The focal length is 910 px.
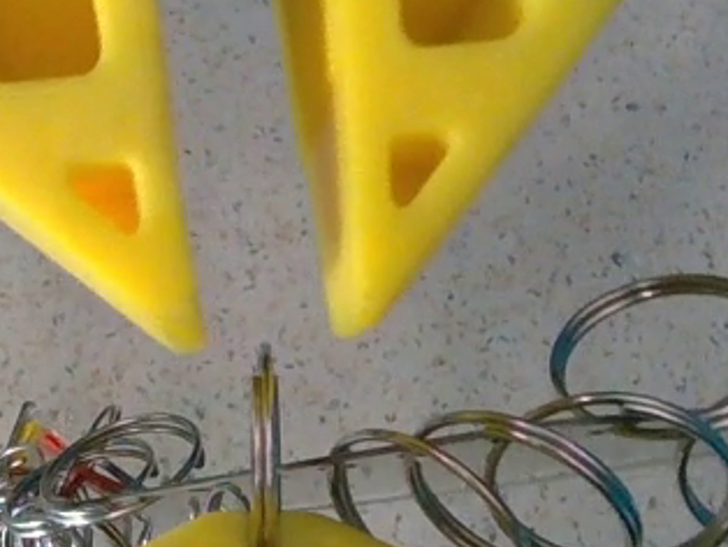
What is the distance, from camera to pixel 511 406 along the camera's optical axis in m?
0.299

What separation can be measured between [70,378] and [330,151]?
0.213 meters

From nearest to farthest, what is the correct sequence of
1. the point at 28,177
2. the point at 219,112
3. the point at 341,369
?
the point at 28,177, the point at 341,369, the point at 219,112

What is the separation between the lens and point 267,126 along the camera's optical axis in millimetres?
315

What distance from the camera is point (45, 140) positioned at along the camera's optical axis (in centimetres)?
6.7

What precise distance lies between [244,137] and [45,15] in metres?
0.243

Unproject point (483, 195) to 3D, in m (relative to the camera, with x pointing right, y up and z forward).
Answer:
(0.041, 0.028, 0.324)

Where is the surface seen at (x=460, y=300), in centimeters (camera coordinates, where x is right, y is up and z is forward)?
(3.1, -0.8, 30.8)

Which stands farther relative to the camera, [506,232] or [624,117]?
[624,117]

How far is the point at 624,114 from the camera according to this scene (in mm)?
351

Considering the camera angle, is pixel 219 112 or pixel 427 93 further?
pixel 219 112

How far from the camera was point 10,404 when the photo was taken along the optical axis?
0.860ft

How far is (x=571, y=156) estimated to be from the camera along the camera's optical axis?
33.9cm

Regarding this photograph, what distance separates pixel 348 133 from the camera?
0.237 feet

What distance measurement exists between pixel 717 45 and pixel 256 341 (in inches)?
8.86

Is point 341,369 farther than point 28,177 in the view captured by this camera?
Yes

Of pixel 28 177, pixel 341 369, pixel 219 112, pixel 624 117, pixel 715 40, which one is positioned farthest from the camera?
pixel 715 40

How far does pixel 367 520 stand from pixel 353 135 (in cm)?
22.0

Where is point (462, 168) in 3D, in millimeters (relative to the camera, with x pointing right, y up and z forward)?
(8, 9, 75)

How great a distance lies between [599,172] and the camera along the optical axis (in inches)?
13.34

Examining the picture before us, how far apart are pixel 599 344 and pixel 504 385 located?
0.037 metres

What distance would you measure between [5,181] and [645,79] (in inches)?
12.97

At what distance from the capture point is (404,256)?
0.076m
